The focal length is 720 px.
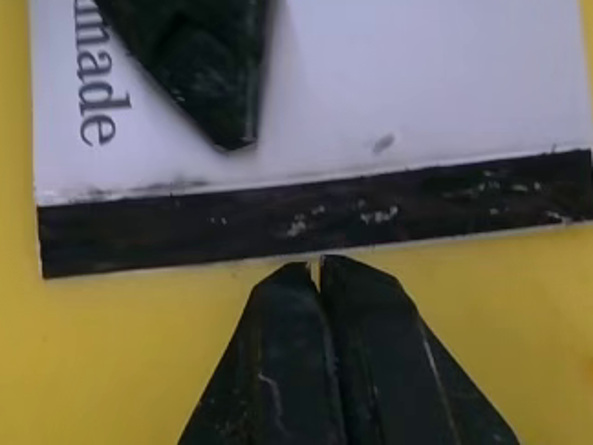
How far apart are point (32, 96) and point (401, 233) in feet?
0.205

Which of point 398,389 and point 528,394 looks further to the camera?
point 528,394

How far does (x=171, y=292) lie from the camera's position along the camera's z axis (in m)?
0.107

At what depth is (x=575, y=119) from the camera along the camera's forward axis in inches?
4.60

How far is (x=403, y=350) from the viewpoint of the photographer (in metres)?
0.074

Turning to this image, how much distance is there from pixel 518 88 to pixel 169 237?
59mm

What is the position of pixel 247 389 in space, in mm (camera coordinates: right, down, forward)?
(-5, 16, 70)

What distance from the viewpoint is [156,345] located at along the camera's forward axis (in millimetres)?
104

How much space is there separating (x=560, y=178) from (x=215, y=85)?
0.055 meters

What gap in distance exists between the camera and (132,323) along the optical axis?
0.345 feet

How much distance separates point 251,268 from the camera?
0.107 metres

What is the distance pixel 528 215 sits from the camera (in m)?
0.111

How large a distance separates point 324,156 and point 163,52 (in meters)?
0.029

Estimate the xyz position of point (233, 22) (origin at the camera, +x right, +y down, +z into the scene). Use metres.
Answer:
(-0.009, -0.028, 0.102)

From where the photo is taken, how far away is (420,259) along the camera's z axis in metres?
0.109

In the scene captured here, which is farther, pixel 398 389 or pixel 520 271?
pixel 520 271

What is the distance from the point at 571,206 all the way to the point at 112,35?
0.248 feet

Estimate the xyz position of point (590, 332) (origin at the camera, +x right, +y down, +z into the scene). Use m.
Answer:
(0.044, 0.017, 0.111)

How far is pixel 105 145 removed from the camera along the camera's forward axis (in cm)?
10.8
